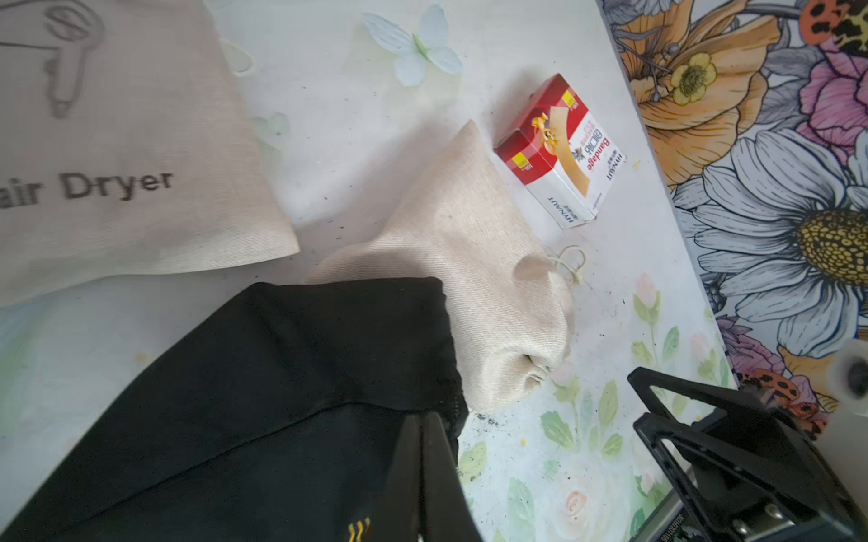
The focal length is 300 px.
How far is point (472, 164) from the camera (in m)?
0.268
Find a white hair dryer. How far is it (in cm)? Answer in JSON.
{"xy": [70, 35], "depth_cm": 16.8}
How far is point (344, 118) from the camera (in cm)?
30.2
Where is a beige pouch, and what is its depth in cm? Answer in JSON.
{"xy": [456, 234], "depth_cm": 24.4}
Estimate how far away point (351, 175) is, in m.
0.296
